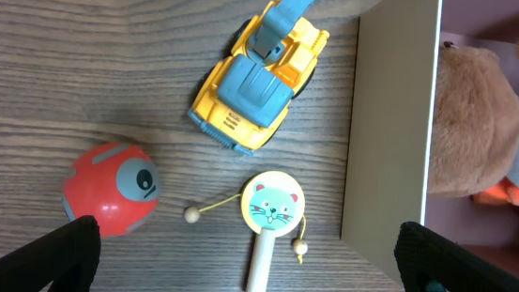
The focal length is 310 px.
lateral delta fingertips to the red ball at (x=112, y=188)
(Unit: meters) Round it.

0.08 meters left

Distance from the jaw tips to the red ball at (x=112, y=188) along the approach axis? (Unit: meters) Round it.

0.07 meters

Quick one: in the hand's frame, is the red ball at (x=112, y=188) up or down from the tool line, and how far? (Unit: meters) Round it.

0.04 meters down

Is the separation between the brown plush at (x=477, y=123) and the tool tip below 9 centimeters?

nope

